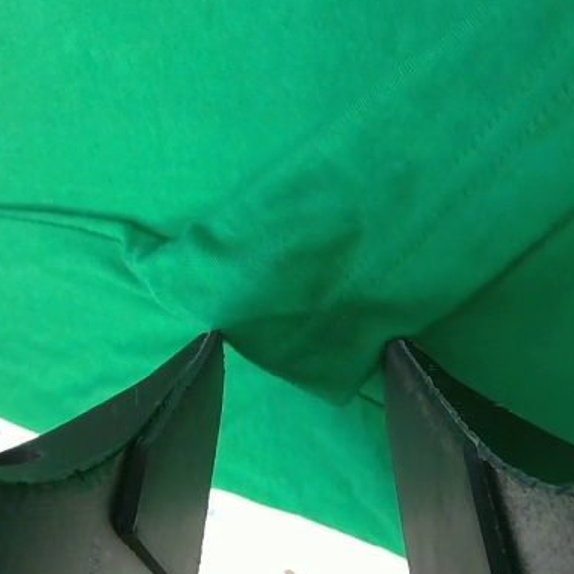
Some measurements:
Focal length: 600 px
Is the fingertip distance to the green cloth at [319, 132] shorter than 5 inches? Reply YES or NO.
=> YES.
